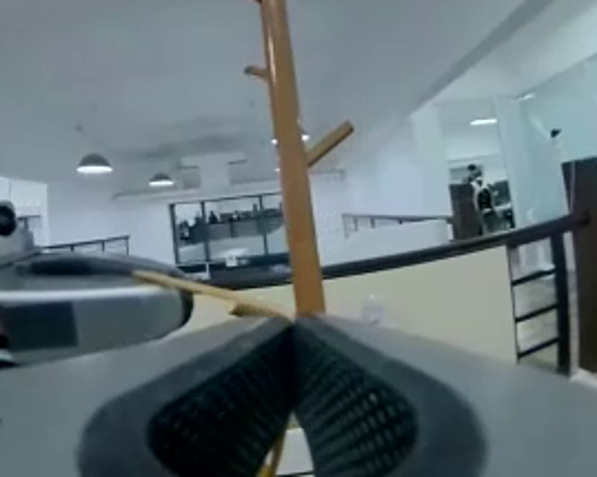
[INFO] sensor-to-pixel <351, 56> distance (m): 4.29
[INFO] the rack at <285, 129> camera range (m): 0.35
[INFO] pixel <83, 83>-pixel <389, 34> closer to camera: pixel <389, 34>
